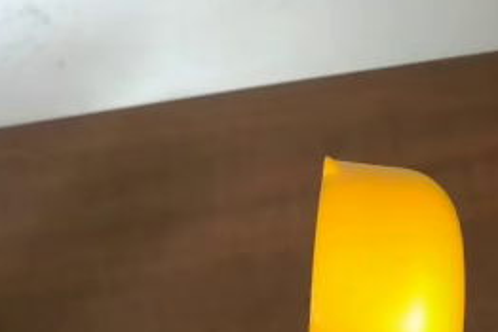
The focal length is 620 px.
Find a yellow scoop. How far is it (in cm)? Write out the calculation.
Position in the image: (388, 283)
Opposite edges: (313, 301), (462, 310)
Apparent size = √((462 - 313)² + (310 - 301)²) = 149 px
Physical size ≈ 2.8 cm
Distance from the camera = focal length · physical size / apparent size = 620 · 2.8 / 149 = 11.7 cm
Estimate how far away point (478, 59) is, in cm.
49.3
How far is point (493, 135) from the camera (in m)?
0.456
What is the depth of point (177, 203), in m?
0.440
